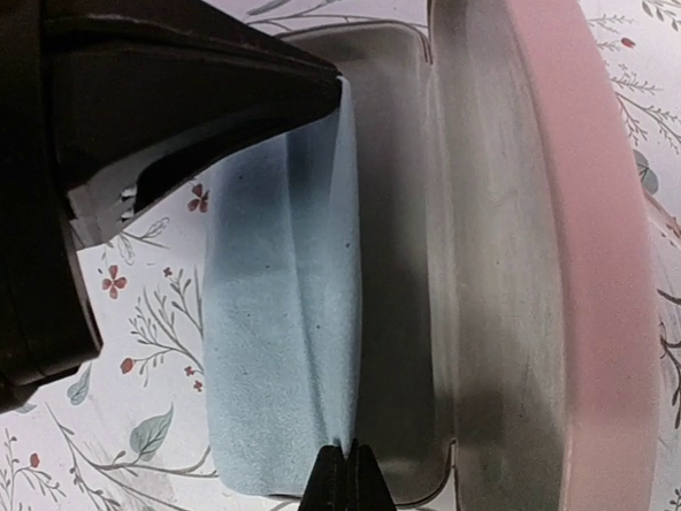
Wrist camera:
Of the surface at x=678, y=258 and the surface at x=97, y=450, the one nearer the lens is the surface at x=678, y=258.
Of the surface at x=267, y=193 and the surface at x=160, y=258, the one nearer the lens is the surface at x=267, y=193.
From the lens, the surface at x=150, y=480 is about 0.13 metres away.
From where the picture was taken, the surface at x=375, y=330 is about 0.12 metres away.
